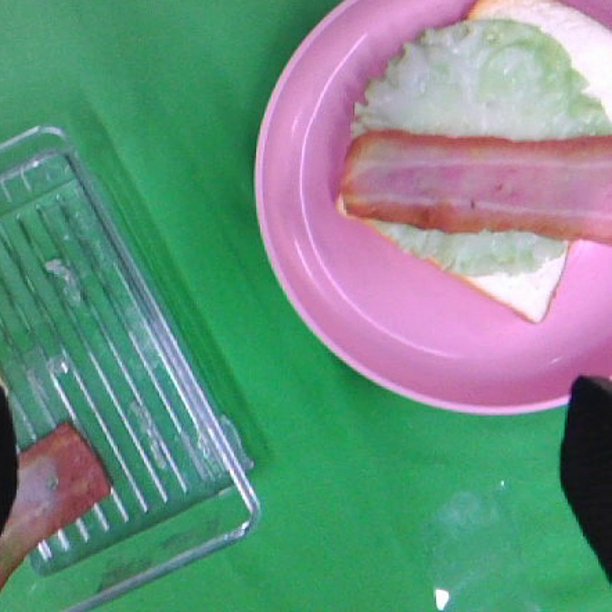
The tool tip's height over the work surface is 8.6 inches.
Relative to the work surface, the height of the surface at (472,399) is 1.2 inches.
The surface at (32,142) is 0.0 inches above the work surface.
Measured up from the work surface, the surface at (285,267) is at 1.2 inches.
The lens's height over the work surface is 13.3 inches.
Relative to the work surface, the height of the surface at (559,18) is 1.0 inches.
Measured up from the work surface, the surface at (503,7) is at 0.9 inches.
